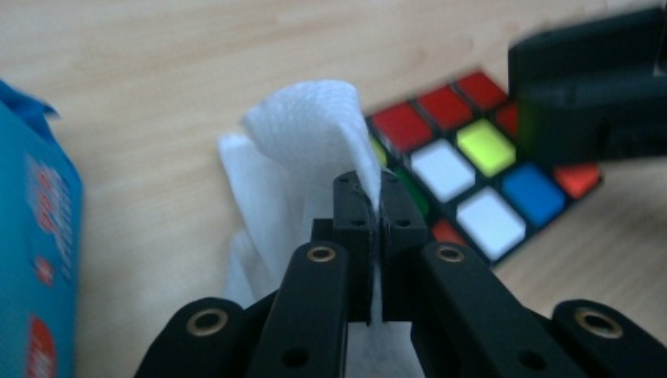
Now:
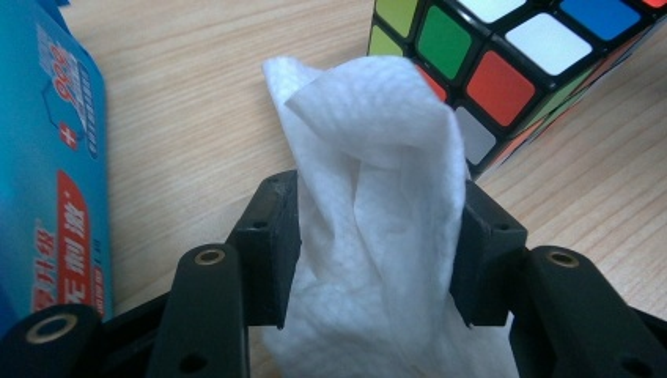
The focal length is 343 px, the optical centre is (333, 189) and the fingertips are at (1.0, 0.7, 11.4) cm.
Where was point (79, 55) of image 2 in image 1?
[61, 167]
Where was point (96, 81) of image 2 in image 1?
[76, 190]
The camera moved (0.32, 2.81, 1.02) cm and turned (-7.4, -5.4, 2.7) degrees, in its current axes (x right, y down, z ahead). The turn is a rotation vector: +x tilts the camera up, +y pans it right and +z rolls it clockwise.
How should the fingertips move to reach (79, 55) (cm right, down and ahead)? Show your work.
Match in image 1: (61, 167)
Lens distortion: small
With the camera's turn undone = (61, 167) rotated by (7.4, 5.4, -2.7) degrees = (105, 136)
Disparity in y = 136 - 55 = 81 px
Pixels from centre = 136 - 189 = -53 px
Depth = (focal length · move down - pixels from centre · move ahead) / disparity = (343 · 2.81 - (-53) · 1.02) / 81 = (963.83 - (-54.06)) / 81 = 1017.89 / 81 = 12.6 cm
Right of the camera ≈ -9.5 cm
Down from the camera ≈ -5.0 cm
From the fingertips = (right, down, depth) - fingertips = (-9.5, -5.0, 12.6) - (1.0, 0.7, 11.4) = (-10.5, -5.7, 1.2) cm
Would the fingertips close on that exact spot? no
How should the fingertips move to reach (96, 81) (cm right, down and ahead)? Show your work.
Match in image 1: (76, 190)
Lens distortion: small
With the camera's turn undone = (76, 190) rotated by (7.4, 5.4, -2.7) degrees = (121, 158)
Disparity in y = 158 - 81 = 77 px
Pixels from centre = 158 - 189 = -31 px
Depth = (focal length · move down - pixels from centre · move ahead) / disparity = (343 · 2.81 - (-31) · 1.02) / 77 = (963.83 - (-31.62)) / 77 = 995.45 / 77 = 12.9 cm
Right of the camera = (x - centre x) · depth / focal length = (96 - 333) · 12.9 / 343 = -8.9 cm
Down from the camera = (y - centre y) · depth / focal length = (81 - 189) · 12.9 / 343 = -4.1 cm
From the fingertips = (right, down, depth) - fingertips = (-8.9, -4.1, 12.9) - (1.0, 0.7, 11.4) = (-9.9, -4.8, 1.5) cm
Would the fingertips close on that exact spot? no
